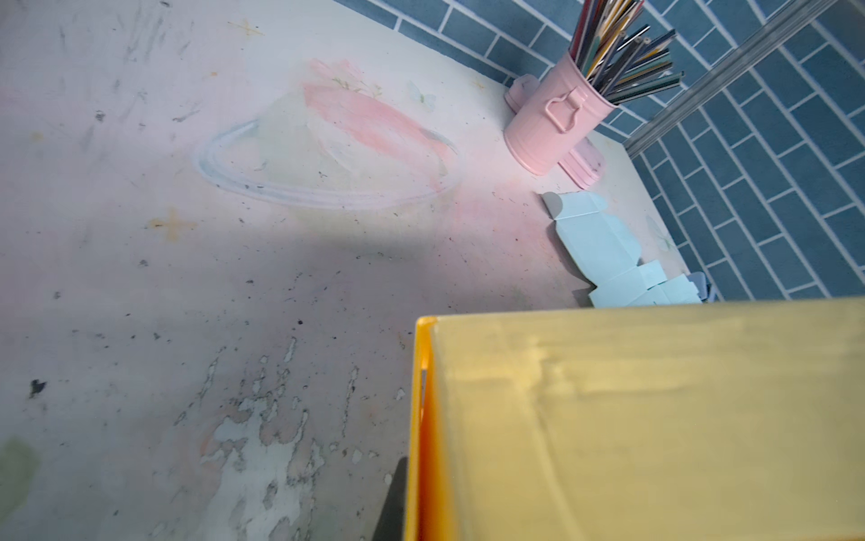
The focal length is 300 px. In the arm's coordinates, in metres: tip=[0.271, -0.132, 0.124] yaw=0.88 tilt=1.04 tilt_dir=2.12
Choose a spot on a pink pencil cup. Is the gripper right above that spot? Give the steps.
Pink pencil cup: at (566, 107)
Going straight down, the gripper lands at: (325, 473)
Gap right in the picture ~ 0.225 m
Gap up in the picture ~ 0.373 m
Picture right, in the arm's axes = (cos(yaw), sin(yaw)) = (cos(0.88), sin(0.88)) = (0.637, 0.771)
Picture up, in the arm's axes = (-sin(yaw), cos(yaw)) = (-0.771, 0.637)
Move = gap right * picture right + gap up * picture up = 0.225 * (0.637, 0.771) + 0.373 * (-0.771, 0.637) = (-0.144, 0.411) m
Target = tip + move = (0.271, -0.132) + (-0.144, 0.411) = (0.127, 0.279) m
Distance to move = sqrt((-0.144)**2 + 0.411**2) = 0.435 m
Lined up (within 0.02 m)? 0.435 >= 0.02, so no
